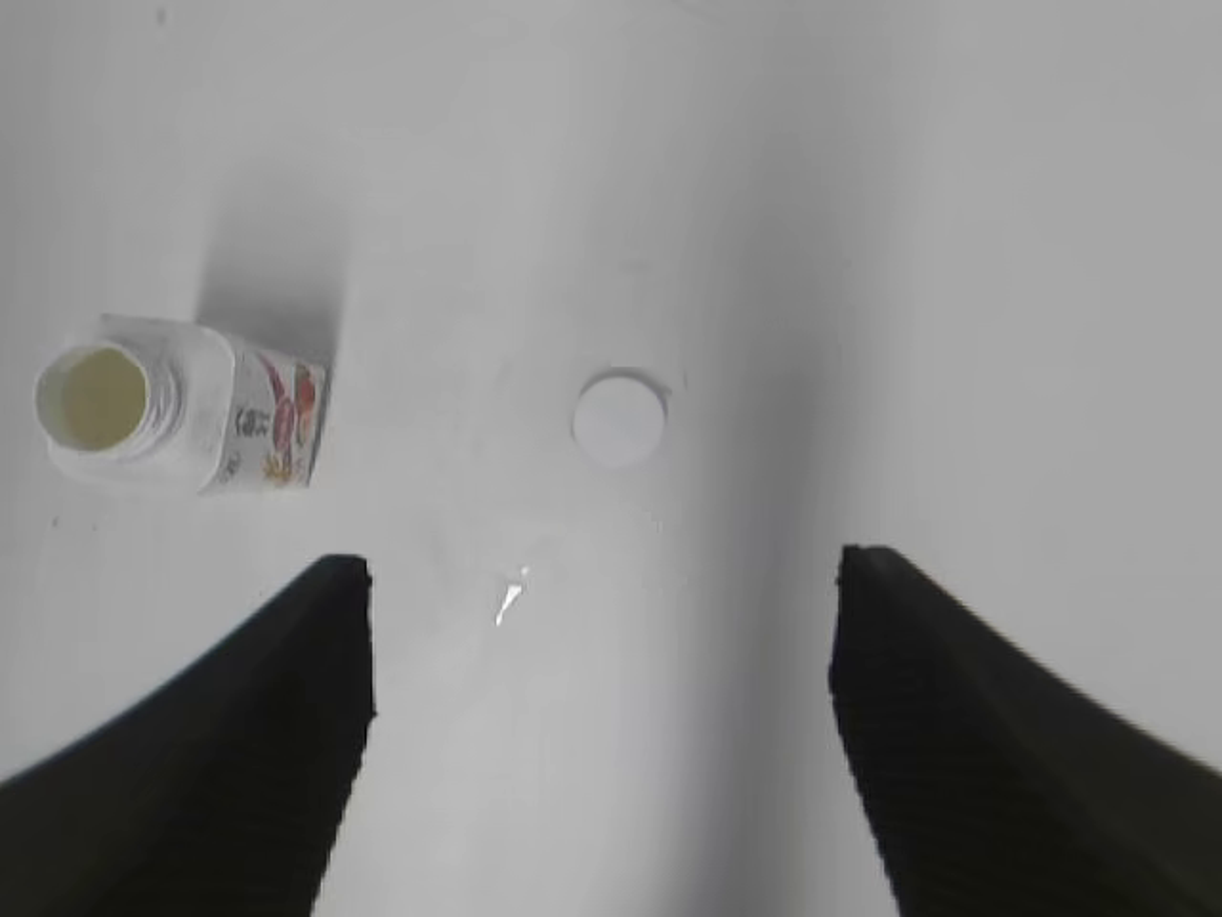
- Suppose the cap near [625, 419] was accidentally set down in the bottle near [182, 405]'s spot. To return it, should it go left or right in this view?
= right
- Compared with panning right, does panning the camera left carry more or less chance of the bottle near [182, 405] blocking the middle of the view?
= more
